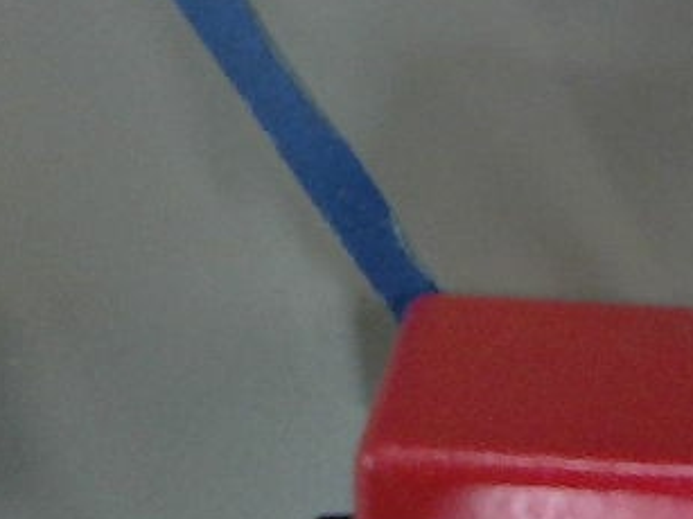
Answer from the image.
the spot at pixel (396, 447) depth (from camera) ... 11.8 cm
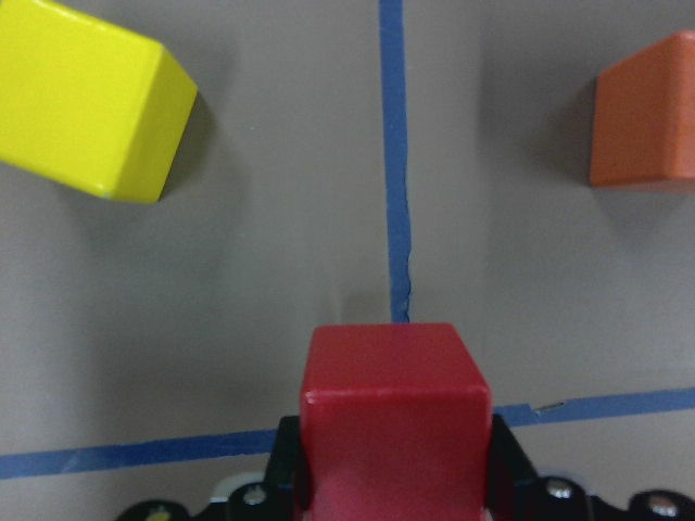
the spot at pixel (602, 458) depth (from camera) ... 24.0 cm
